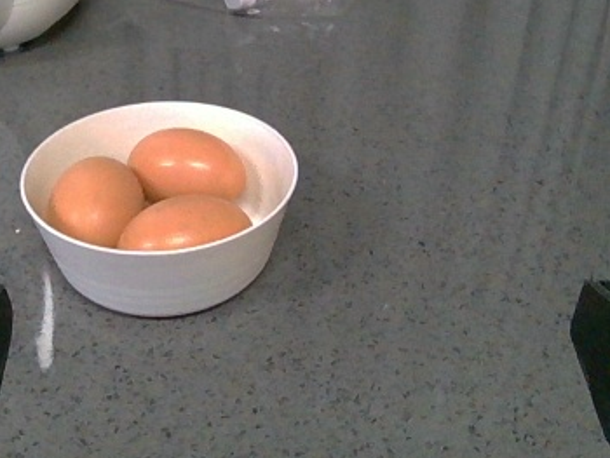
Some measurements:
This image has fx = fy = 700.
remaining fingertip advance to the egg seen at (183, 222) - 14 centimeters
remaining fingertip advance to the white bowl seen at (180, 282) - 13 centimeters
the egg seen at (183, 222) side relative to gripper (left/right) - left
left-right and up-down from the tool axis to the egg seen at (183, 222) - 2 centimeters left, then 9 centimeters down
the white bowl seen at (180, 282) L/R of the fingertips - left
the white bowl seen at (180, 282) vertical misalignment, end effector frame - 11 centimeters down
